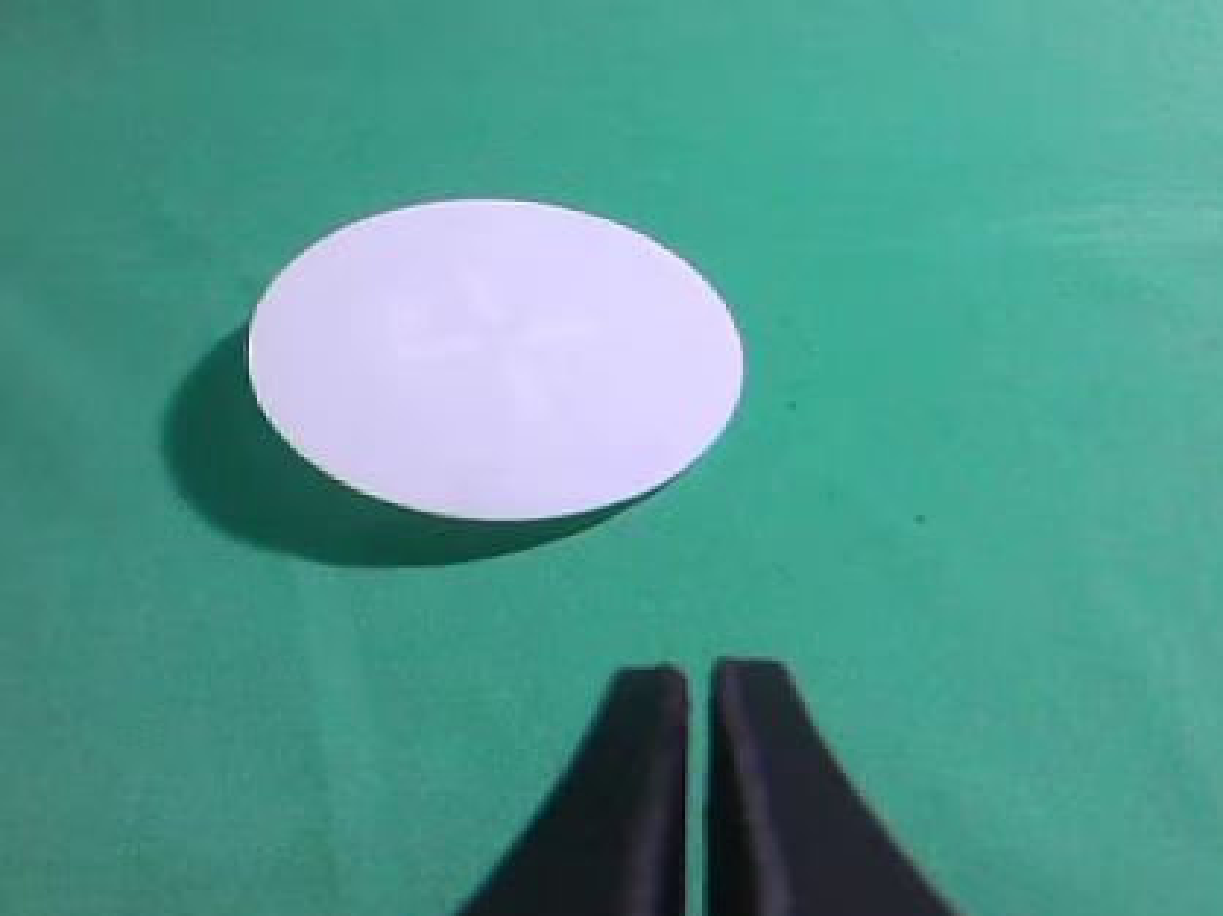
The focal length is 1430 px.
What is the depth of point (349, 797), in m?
0.259
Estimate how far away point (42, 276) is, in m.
0.387
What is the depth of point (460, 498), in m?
0.309
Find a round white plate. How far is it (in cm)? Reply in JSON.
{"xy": [495, 358], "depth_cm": 34.4}
